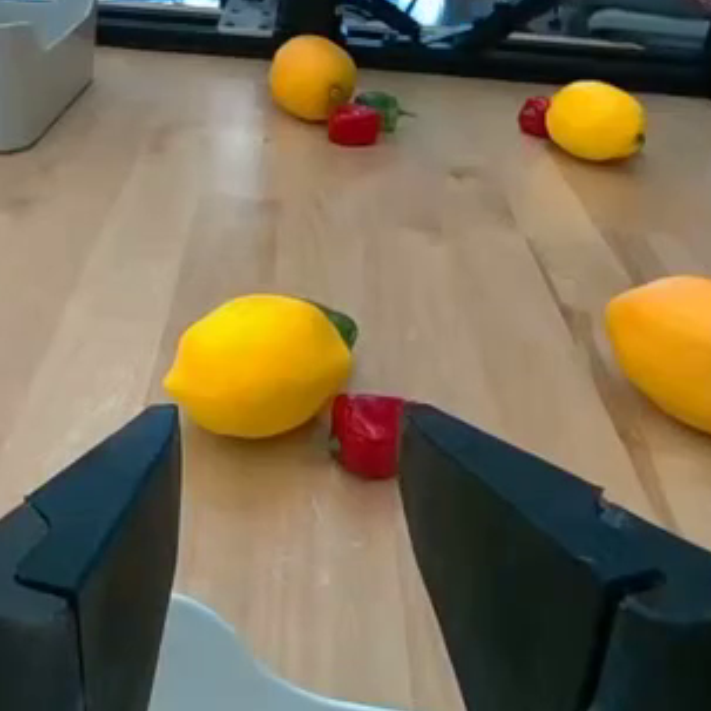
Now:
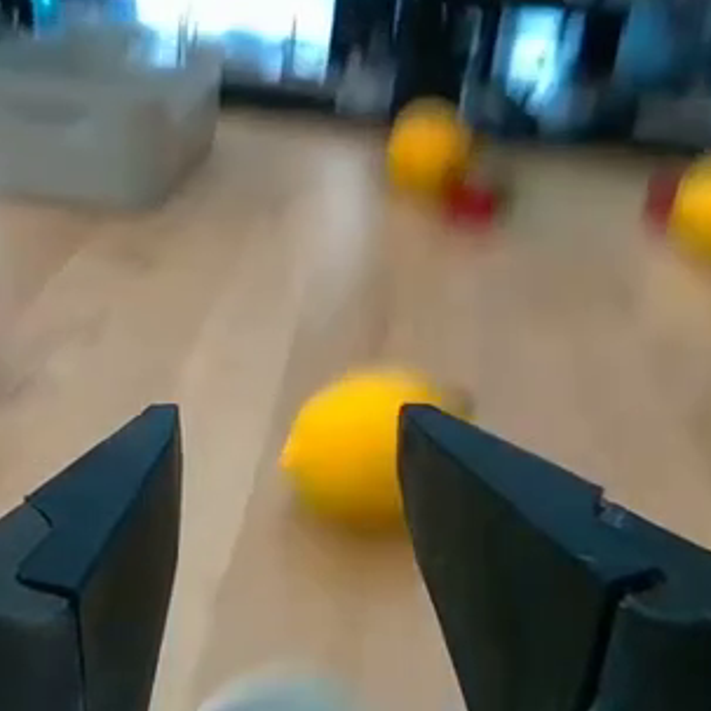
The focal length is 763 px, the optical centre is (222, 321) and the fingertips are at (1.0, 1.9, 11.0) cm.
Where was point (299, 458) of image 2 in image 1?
[185, 382]
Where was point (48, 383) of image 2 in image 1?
out of view
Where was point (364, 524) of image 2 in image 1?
[251, 435]
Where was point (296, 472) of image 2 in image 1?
[182, 394]
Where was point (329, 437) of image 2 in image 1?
[217, 362]
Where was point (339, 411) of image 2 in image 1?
[226, 337]
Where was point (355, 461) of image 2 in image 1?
[245, 381]
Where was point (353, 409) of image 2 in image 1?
[241, 334]
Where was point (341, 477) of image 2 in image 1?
[229, 397]
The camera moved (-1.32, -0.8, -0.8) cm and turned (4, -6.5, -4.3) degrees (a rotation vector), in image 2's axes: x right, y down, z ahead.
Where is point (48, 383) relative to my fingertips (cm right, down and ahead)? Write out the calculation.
In image 1: out of view, so can't triangulate
Estimated depth ≈ 34.7 cm
Right of the camera = (x - centre x) * depth / focal length = (48 - 222) * 34.7 / 763 = -7.9 cm
Down from the camera = (y - centre y) * depth / focal length = (383 - 321) * 34.7 / 763 = 2.8 cm
From the fingertips = (right, down, depth) - fingertips = (-7.9, 2.8, 34.7) - (1.0, 1.9, 11.0) = (-8.9, 0.9, 23.7) cm
If I closed now, would that point be between the fingertips? no
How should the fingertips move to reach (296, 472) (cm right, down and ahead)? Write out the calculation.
In image 1: (182, 394)
Lens distortion: small
Without the rotation = (182, 394) rotated by (-4, 6.5, 4.3) degrees = (261, 448)
Disparity in x = 261 - 296 = -35 px
Pixels from centre = 261 - 222 = 39 px
Depth = (focal length * move right - pixels from centre * move ahead) / disparity = (763 * (-1.32) - 39 * (-0.8)) / (-35) = (-1007.16 - (-31.2)) / (-35) = -975.96 / (-35) = 27.9 cm
Right of the camera = (x - centre x) * depth / focal length = (296 - 222) * 27.9 / 763 = 2.7 cm
Down from the camera = (y - centre y) * depth / focal length = (472 - 321) * 27.9 / 763 = 5.5 cm
From the fingertips = (right, down, depth) - fingertips = (2.7, 5.5, 27.9) - (1.0, 1.9, 11.0) = (1.7, 3.6, 16.9) cm
If I closed now, would that point be between the fingertips? no
